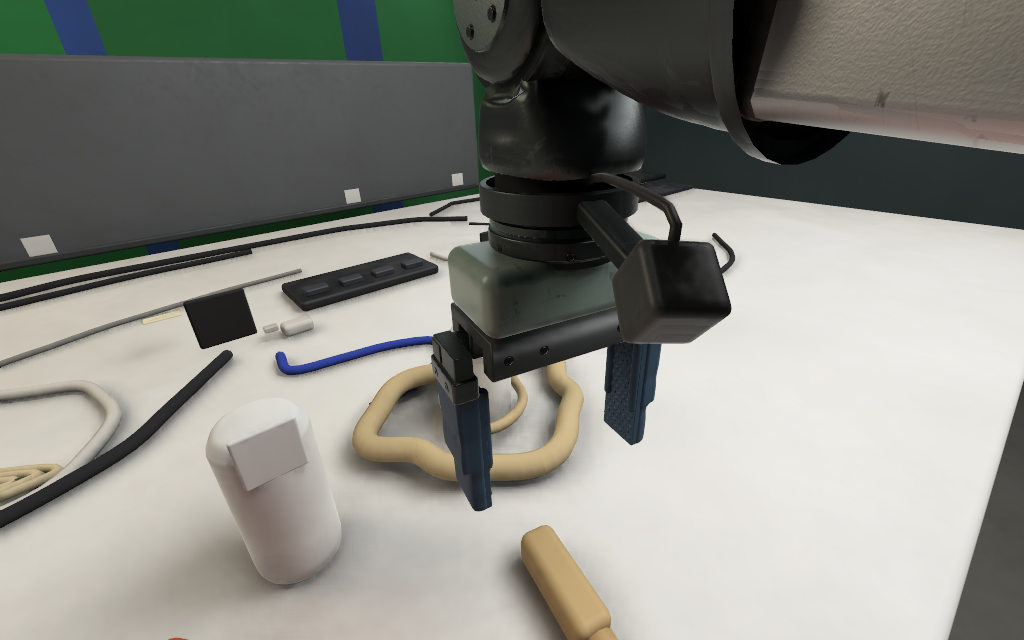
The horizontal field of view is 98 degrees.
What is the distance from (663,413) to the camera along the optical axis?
541 mm

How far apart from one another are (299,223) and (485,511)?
2.34 m

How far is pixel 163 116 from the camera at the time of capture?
4.026ft

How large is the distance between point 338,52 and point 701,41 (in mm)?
2645

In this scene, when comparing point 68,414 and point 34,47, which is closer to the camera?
point 68,414

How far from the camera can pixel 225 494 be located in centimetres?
32.1

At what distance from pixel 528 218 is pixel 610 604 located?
315 millimetres

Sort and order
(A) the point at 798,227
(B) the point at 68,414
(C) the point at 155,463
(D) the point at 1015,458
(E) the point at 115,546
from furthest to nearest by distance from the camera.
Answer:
(D) the point at 1015,458
(A) the point at 798,227
(B) the point at 68,414
(C) the point at 155,463
(E) the point at 115,546

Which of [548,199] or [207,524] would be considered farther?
[207,524]

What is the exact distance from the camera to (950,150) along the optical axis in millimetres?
1809

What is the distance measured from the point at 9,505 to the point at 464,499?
0.44m

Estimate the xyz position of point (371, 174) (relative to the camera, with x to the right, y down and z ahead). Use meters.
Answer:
(-0.520, -0.538, 1.647)

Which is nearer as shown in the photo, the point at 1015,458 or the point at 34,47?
the point at 1015,458

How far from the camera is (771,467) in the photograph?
1.504ft

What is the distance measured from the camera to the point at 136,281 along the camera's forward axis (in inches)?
40.40

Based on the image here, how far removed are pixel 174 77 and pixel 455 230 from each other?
85.8cm

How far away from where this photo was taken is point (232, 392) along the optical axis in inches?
24.10

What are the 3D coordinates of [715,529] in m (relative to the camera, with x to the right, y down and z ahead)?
(0.181, 0.186, 0.396)

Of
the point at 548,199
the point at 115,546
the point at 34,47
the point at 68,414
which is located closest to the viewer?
the point at 548,199

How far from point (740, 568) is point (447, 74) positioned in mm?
1823

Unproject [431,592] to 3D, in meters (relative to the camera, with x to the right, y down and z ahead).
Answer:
(-0.064, 0.216, 0.354)

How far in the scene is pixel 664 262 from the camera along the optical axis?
4.76 inches

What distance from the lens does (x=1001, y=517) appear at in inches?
47.88
